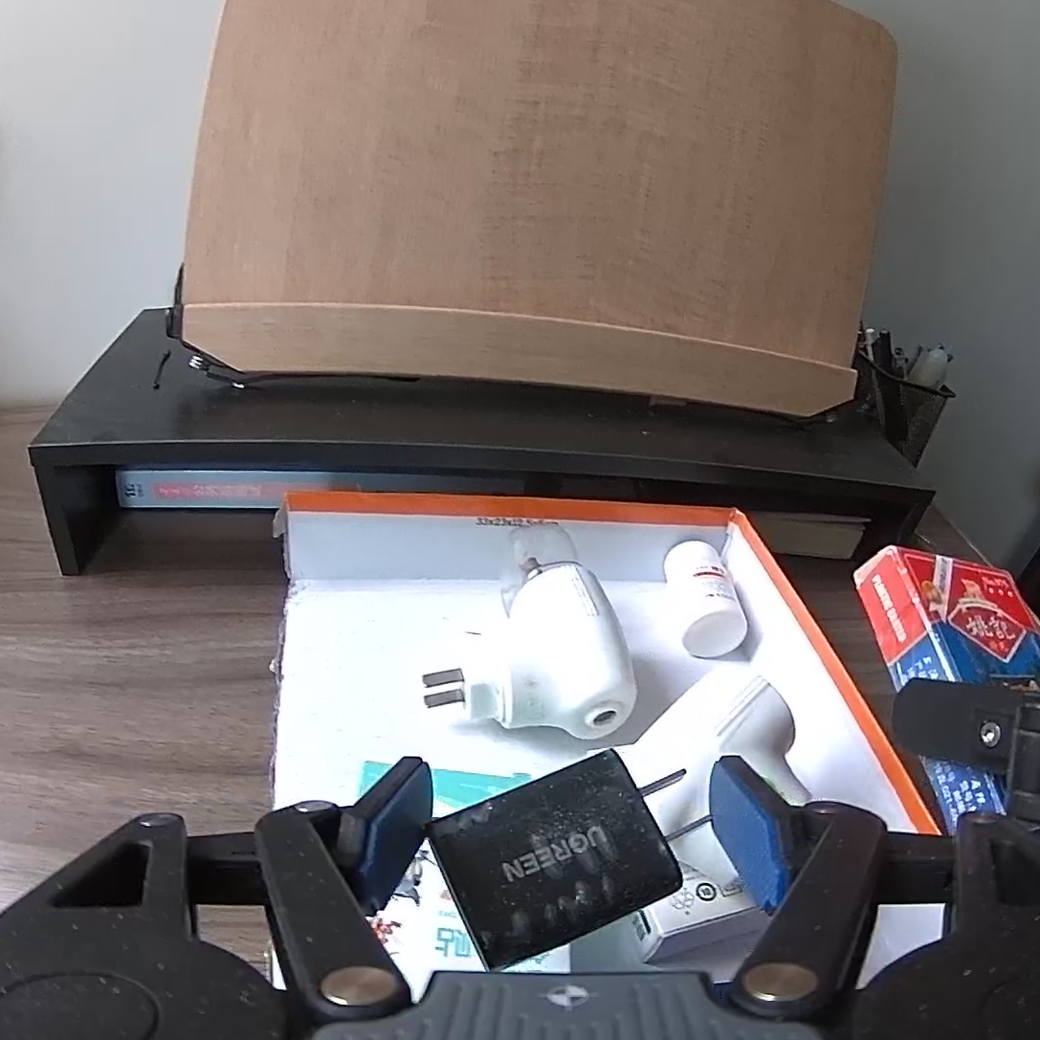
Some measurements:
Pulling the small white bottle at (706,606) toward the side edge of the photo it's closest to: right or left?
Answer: right
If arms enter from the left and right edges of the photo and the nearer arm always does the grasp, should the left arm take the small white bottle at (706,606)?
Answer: no
